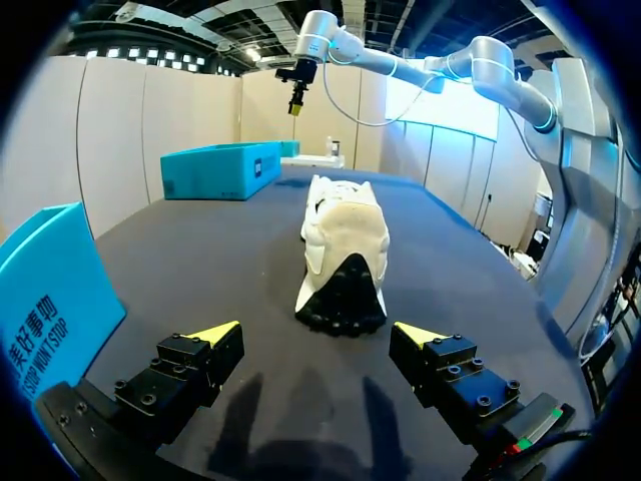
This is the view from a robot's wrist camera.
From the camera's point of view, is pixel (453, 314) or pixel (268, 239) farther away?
pixel (268, 239)
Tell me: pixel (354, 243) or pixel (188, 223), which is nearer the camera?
pixel (354, 243)
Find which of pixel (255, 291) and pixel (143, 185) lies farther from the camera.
pixel (143, 185)
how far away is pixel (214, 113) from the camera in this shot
approximately 212.0 centimeters
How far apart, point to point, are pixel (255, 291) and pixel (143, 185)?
approximately 219.2 centimeters
